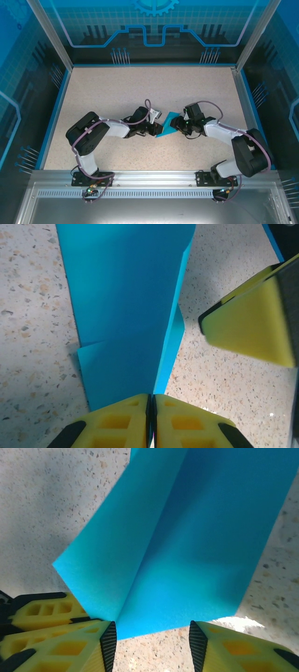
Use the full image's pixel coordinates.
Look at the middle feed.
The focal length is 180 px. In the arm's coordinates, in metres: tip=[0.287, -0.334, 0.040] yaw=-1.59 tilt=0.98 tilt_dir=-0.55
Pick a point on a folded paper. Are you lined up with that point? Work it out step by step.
Folded paper: pixel (126, 308)
Going straight down, the gripper lands at: (124, 401)
Gap right in the image ≈ -0.007 m
Gap up in the image ≈ 0.060 m
Image right, in the arm's axes = (cos(yaw), sin(yaw)) = (cos(-1.59), sin(-1.59)) = (-0.019, -1.000)
Image up, in the arm's axes = (-sin(yaw), cos(yaw)) = (1.000, -0.019)
Move = gap right * image right + gap up * image up = -0.007 * (-0.019, -1.000) + 0.060 * (1.000, -0.019) = (0.060, 0.006) m
Goal = tip + move = (0.287, -0.334) + (0.060, 0.006) = (0.347, -0.328) m
Length of the move = sqrt(0.060^2 + 0.006^2) = 0.060 m
Lined up (within 0.02 m)? 0.060 >= 0.02, so no
